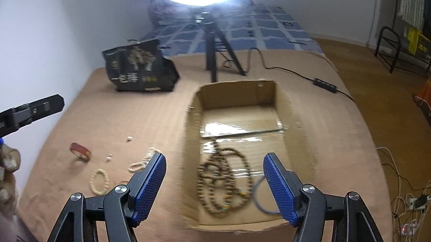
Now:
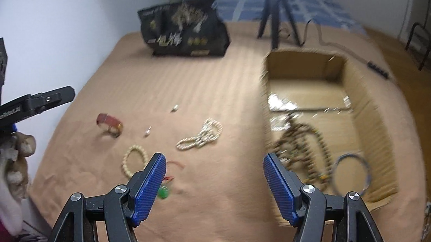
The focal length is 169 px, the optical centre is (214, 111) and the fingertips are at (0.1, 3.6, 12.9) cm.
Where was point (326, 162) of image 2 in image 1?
[247, 181]
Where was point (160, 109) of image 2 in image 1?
[118, 139]
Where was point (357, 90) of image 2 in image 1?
[285, 112]
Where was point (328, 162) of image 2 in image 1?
[250, 180]
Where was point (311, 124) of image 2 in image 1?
[236, 147]
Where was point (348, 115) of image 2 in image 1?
[279, 136]
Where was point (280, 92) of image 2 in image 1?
[213, 121]
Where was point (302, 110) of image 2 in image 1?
[231, 135]
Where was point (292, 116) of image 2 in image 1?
[218, 141]
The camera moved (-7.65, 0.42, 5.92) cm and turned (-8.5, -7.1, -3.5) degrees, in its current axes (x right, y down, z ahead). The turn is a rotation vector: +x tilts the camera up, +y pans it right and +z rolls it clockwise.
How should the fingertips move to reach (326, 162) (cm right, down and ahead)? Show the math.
In image 1: (247, 181)
Lens distortion: too large to triangulate
Estimated depth ≈ 19.0 cm
Right of the camera ≈ 15.6 cm
Down from the camera ≈ 7.2 cm
From the fingertips = (right, down, depth) - fingertips = (15.6, 7.2, 19.0) - (0.1, 3.6, 12.9) = (15.5, 3.6, 6.1) cm
Between the fingers? no
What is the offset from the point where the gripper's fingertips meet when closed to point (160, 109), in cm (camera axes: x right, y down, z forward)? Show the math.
In image 1: (118, 139)
Lens distortion: too large to triangulate
Estimated depth ≈ 32.1 cm
Right of the camera ≈ -10.8 cm
Down from the camera ≈ -0.3 cm
From the fingertips = (right, down, depth) - fingertips = (-10.8, -0.3, 32.1) - (0.1, 3.6, 12.9) = (-10.9, -3.9, 19.2) cm
Between the fingers? no
